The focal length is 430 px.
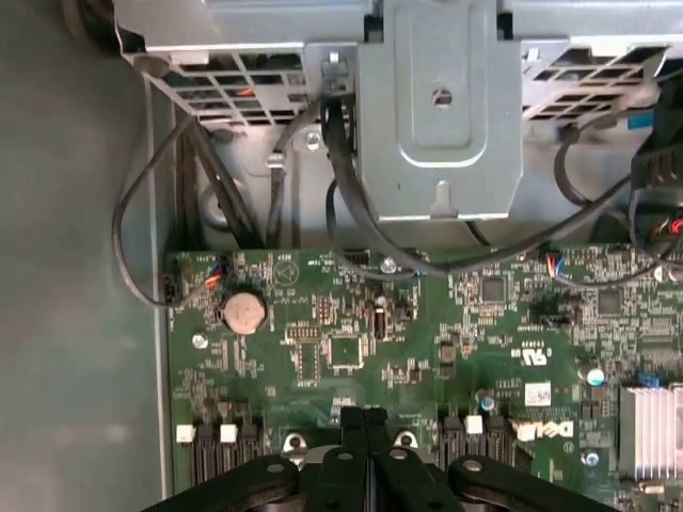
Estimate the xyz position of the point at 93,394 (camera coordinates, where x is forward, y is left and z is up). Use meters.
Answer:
(0.153, 0.090, -0.049)

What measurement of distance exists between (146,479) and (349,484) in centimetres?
14.1

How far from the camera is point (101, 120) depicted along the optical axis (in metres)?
0.162

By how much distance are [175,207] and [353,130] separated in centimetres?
11.9

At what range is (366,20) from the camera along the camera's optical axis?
0.419ft

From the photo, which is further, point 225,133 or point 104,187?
point 225,133

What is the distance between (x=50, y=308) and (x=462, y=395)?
0.588 feet

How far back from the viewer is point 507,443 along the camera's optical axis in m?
0.204

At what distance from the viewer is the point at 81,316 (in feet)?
0.482

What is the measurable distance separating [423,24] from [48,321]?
0.146 meters

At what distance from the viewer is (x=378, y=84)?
0.125 meters

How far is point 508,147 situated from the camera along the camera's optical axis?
0.125 meters

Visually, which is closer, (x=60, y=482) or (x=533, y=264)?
(x=60, y=482)

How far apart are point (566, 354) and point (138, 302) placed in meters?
0.206

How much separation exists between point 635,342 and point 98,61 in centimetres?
27.1

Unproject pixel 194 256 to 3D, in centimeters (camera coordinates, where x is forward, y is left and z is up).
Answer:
(20.9, 7.1, 0.2)

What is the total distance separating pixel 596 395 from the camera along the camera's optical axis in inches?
8.13

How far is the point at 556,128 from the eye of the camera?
22.1 cm

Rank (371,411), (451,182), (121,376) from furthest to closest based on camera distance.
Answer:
(121,376) > (371,411) > (451,182)

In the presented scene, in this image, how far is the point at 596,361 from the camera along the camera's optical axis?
0.686ft

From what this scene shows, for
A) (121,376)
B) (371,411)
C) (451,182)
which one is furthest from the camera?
(121,376)

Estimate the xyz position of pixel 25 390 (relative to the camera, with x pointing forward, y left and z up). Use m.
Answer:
(0.120, 0.090, -0.037)

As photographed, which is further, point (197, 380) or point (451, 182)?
point (197, 380)
